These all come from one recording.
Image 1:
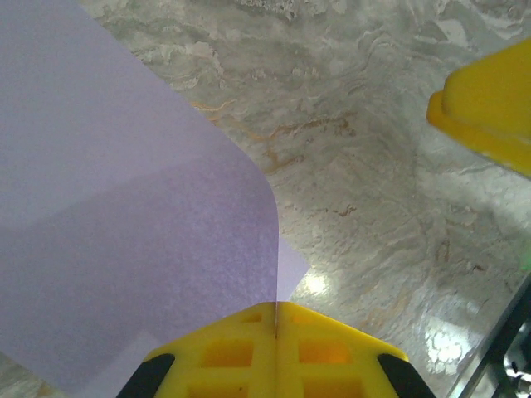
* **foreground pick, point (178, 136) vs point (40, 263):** point (40, 263)
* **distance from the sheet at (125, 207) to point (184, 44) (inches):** 3.0
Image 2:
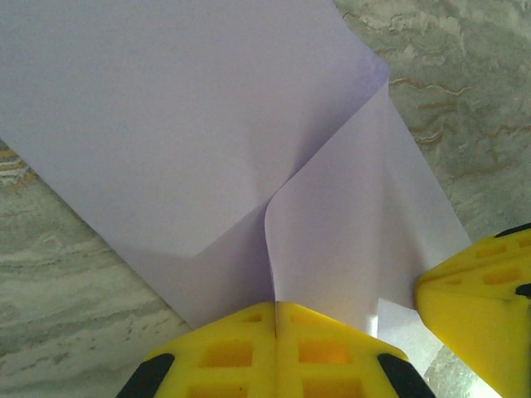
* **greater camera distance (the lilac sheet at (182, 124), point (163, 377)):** lilac sheet at (182, 124)
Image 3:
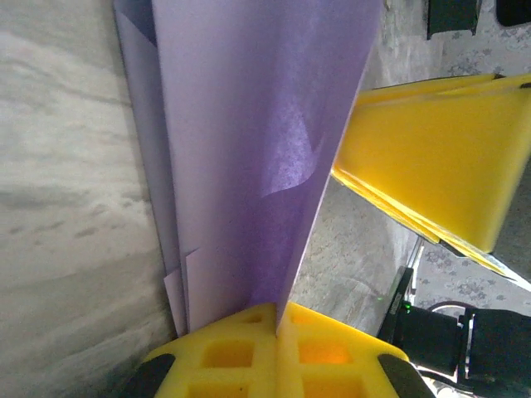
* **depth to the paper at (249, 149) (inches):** 3.1
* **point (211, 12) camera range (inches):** 2.5
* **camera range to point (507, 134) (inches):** 2.4
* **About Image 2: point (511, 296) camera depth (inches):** 3.3
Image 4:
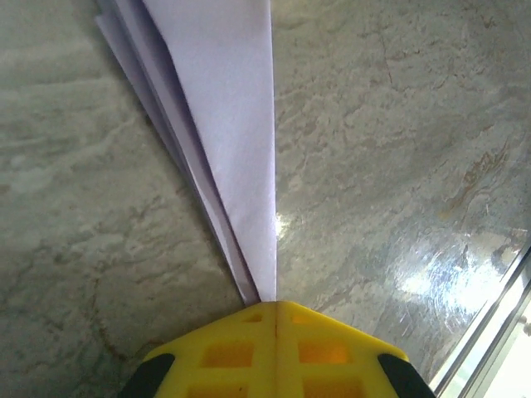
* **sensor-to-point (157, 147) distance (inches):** 2.7
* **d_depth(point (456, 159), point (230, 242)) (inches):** 2.5
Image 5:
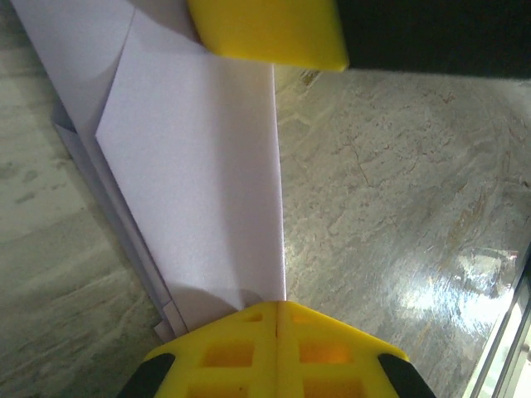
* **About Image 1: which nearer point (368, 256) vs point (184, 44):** point (184, 44)
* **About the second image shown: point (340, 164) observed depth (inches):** 4.1
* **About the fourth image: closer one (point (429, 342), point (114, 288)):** point (114, 288)
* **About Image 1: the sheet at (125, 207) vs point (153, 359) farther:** sheet at (125, 207)
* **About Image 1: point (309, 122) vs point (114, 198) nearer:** point (114, 198)
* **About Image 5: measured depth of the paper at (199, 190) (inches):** 3.0
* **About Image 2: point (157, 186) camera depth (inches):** 3.2
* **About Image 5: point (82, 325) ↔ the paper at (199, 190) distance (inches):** 1.5
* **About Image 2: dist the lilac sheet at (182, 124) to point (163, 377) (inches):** 2.3
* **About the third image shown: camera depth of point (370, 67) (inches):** 7.0
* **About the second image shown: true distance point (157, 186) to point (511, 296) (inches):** 3.8
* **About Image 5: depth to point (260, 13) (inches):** 2.3
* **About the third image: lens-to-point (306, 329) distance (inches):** 2.9
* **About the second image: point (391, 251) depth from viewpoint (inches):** 4.5
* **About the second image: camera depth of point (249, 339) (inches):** 2.8
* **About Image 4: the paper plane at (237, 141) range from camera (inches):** 3.1
